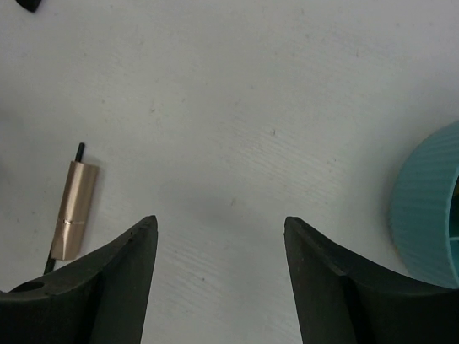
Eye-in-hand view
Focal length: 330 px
1. how much do we shift the wrist sideways to center the fingers on the teal round container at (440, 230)
(in millimetres)
Right by 119 millimetres
